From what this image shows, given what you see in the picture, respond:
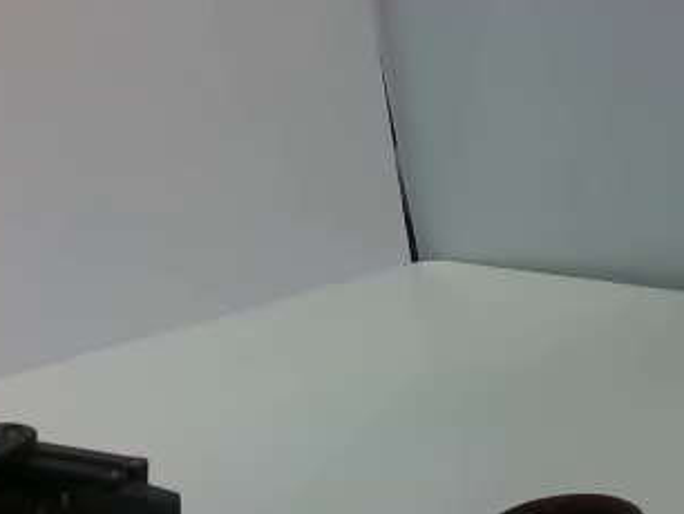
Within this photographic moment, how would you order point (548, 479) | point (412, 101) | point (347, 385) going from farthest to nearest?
point (412, 101) > point (347, 385) > point (548, 479)

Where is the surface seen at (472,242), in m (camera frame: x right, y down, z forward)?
(0.093, -0.011, 0.960)

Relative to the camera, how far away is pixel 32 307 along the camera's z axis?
85.4cm

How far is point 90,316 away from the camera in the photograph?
0.876 m

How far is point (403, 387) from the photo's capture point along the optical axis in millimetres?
693

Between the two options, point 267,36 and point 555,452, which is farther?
point 267,36

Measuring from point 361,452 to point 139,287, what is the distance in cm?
32.8

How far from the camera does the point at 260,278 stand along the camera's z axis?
94.5cm

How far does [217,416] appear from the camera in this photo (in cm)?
70.1

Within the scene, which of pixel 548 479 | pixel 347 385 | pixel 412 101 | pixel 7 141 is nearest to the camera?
pixel 548 479

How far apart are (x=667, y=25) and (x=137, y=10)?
335 millimetres

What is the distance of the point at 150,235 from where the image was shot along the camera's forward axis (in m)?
0.895

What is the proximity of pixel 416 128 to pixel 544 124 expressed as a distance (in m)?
0.141

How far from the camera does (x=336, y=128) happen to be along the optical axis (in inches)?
38.22

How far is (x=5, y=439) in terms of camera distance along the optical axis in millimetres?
409

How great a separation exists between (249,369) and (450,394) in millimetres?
156

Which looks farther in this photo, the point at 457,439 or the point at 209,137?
the point at 209,137

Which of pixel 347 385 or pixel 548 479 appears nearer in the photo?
pixel 548 479

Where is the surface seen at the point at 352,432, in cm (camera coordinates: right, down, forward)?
(0.5, 8.3, 63.7)

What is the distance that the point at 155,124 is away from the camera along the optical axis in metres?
0.891

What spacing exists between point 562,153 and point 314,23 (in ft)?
0.688

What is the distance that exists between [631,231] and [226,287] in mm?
281

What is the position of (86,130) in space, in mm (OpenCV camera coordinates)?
(-158, -78, 864)
